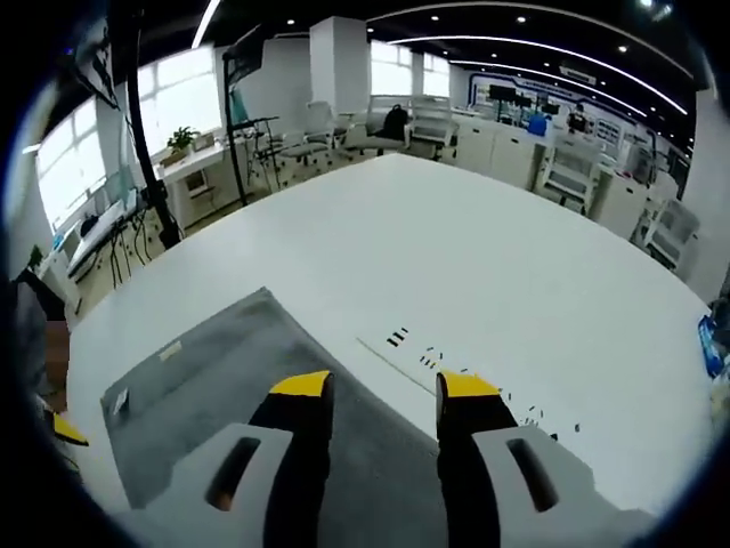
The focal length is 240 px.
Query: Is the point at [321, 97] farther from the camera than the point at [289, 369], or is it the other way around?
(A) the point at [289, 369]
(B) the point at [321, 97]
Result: (B) the point at [321, 97]
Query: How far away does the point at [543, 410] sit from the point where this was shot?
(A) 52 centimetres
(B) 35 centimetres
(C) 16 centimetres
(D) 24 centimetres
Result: (C) 16 centimetres
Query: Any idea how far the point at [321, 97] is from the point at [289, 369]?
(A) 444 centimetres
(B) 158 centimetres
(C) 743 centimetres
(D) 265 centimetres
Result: (A) 444 centimetres
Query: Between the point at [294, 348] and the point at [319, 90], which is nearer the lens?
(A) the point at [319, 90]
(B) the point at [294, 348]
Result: (B) the point at [294, 348]
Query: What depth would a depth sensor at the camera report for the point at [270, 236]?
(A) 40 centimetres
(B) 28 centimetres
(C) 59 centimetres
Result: (A) 40 centimetres
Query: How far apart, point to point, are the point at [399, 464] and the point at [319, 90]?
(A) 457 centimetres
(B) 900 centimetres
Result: (A) 457 centimetres
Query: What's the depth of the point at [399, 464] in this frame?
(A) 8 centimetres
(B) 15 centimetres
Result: (B) 15 centimetres
